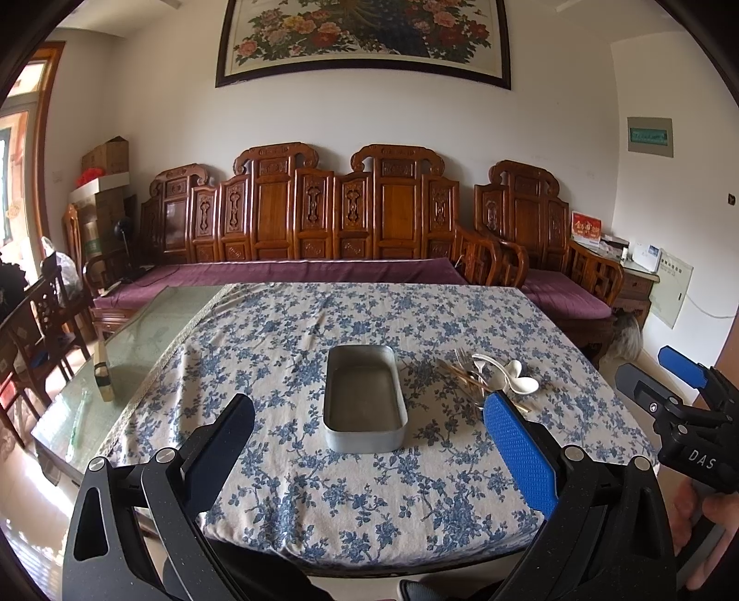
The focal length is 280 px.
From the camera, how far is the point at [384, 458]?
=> 0.38 m
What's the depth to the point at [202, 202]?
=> 1.45 m
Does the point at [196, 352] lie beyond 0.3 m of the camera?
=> yes
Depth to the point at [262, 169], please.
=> 1.41 m
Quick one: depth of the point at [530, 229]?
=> 1.49 m
